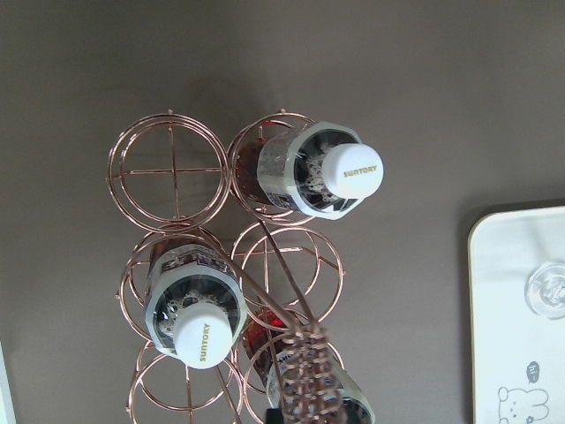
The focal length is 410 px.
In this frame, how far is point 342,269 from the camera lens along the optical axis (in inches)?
18.15

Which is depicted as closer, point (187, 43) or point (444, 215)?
point (187, 43)

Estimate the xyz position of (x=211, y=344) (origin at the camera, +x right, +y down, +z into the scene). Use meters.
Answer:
(-0.042, 0.077, 0.243)

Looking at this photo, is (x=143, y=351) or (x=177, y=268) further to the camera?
(x=143, y=351)

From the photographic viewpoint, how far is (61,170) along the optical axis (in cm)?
43.1

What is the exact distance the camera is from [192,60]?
42.3 centimetres

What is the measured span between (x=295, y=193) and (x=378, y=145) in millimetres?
200

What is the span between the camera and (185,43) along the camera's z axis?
1.381 feet

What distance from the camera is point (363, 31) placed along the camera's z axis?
1.405ft

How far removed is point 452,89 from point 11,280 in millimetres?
518

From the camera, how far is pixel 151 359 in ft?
1.519

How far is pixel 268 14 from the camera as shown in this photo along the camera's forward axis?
42.1 cm

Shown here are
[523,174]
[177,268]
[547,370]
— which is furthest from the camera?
[547,370]

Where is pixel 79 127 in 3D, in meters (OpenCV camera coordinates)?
(-0.212, -0.090, 0.427)

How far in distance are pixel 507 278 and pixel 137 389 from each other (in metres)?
0.441

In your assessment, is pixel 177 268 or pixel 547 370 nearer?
pixel 177 268

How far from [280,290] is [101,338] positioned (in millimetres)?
206

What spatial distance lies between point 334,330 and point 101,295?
0.262 m

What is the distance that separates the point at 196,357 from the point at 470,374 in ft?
1.250

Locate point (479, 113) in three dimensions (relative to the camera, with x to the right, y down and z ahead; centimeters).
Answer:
(21.4, -11.0, 44.6)

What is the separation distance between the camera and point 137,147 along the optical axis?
43.2cm

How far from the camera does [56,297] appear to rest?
44.8cm

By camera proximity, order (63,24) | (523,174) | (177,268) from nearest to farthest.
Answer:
(177,268) < (63,24) < (523,174)
